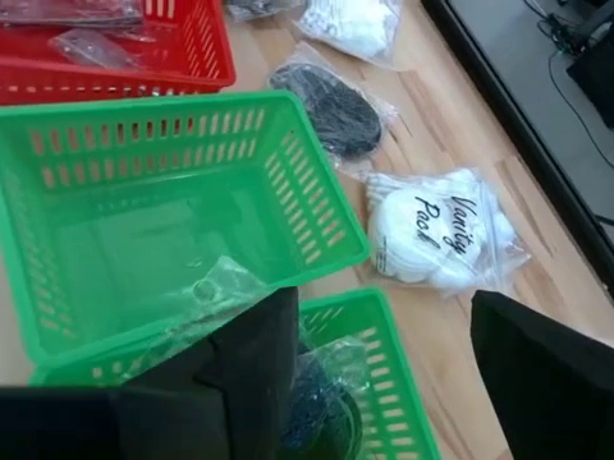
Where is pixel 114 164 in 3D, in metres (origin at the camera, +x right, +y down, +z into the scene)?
(-0.103, -0.036, 0.234)

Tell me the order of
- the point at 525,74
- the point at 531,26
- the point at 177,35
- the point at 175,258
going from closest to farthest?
1. the point at 175,258
2. the point at 177,35
3. the point at 525,74
4. the point at 531,26

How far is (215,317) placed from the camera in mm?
178

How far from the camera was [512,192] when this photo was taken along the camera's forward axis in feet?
1.244

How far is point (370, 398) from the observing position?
0.210 meters

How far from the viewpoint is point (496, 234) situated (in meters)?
0.304

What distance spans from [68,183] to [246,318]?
0.618 feet

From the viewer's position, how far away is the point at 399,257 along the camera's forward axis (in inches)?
10.73

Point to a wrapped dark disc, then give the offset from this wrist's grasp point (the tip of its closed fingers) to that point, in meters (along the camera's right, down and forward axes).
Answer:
[321, 399], offset (-0.014, 0.057, 0.078)

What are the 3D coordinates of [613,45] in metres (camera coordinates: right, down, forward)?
(1.755, -1.062, 2.212)

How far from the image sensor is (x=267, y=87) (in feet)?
1.043

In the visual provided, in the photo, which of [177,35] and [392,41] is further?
[392,41]

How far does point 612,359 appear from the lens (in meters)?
0.062

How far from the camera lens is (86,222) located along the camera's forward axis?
23.4cm

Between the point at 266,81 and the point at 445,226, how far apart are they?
174 millimetres

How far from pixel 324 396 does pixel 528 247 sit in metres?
0.264

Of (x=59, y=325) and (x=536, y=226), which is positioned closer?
(x=59, y=325)
